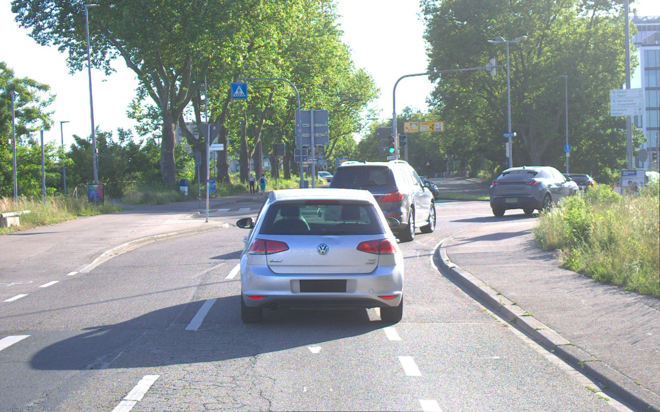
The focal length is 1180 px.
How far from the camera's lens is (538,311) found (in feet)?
43.9

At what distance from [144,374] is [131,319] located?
4040 millimetres

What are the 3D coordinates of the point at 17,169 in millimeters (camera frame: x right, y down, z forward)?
(-12584, -1307, 47703)

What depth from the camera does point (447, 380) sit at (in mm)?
9252

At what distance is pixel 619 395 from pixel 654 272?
7.45m

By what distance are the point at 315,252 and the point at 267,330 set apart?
3.57ft

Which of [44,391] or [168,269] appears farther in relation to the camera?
[168,269]

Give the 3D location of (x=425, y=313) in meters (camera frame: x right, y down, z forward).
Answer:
(1.14, 1.30, 13.73)

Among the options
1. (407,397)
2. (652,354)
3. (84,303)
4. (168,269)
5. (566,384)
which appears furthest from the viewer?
(168,269)

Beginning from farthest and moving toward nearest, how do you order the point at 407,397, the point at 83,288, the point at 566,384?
the point at 83,288, the point at 566,384, the point at 407,397

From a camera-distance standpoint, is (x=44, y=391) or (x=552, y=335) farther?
(x=552, y=335)

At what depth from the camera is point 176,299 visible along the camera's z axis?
1525 centimetres

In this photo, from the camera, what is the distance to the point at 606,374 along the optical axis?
368 inches

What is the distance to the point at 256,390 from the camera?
877 cm

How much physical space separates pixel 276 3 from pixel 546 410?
200 feet

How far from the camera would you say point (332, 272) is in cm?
1179

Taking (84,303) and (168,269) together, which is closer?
(84,303)

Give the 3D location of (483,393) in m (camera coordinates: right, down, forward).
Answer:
(1.15, 1.41, 8.72)

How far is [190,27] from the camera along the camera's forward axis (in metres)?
71.8

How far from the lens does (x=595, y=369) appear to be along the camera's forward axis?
9669 mm

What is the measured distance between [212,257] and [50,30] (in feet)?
181

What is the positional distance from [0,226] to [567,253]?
57.4 ft

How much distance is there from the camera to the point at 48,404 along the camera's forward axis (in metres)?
8.22
